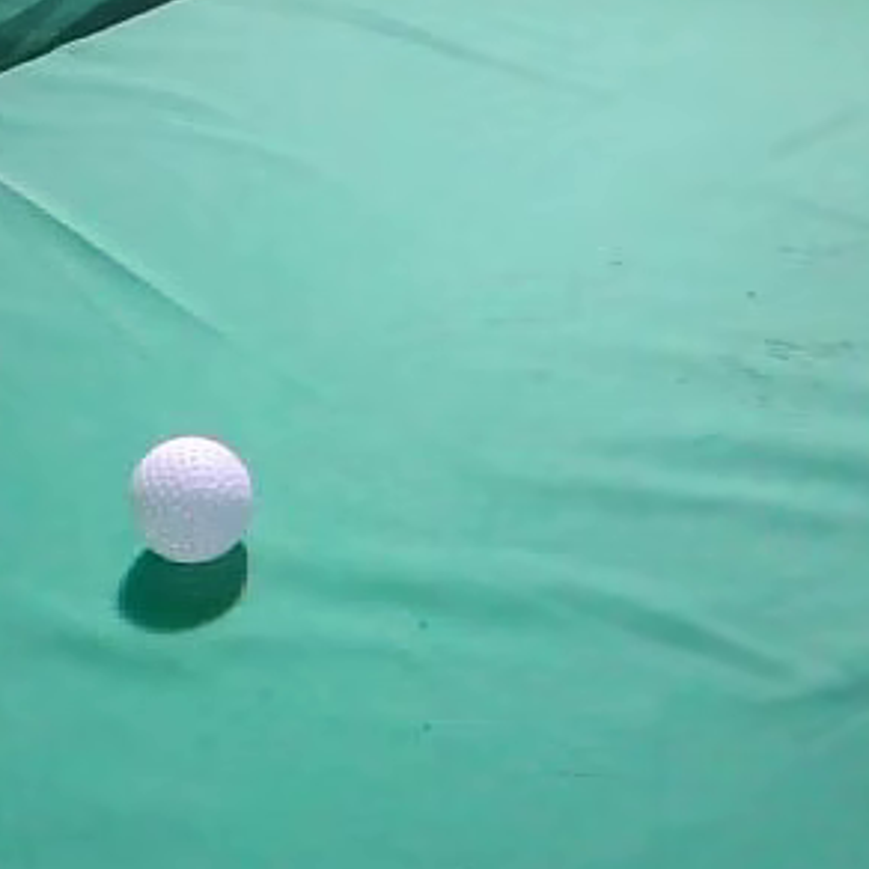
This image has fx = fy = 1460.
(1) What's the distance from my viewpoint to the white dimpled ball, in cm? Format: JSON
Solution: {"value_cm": 44.3}
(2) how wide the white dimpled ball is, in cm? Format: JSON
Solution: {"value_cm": 3.6}
